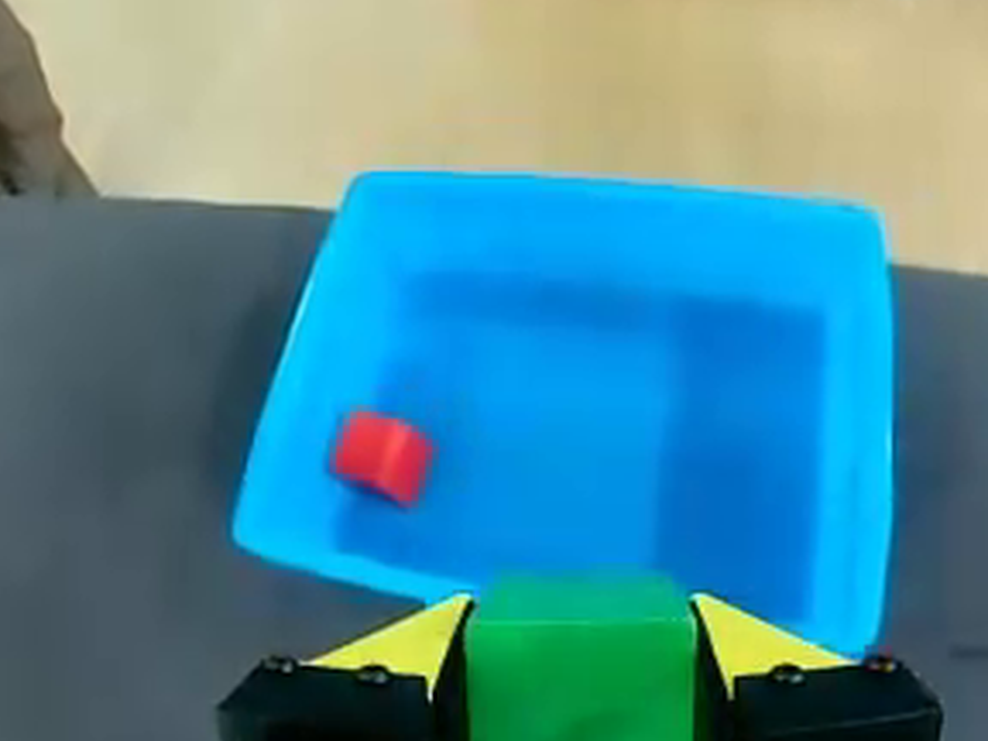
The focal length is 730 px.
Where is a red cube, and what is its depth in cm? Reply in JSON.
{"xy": [379, 454], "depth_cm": 28.4}
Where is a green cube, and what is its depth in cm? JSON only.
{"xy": [581, 711], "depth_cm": 9.8}
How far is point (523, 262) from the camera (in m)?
0.329
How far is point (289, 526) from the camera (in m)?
0.261
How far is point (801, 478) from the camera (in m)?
0.298
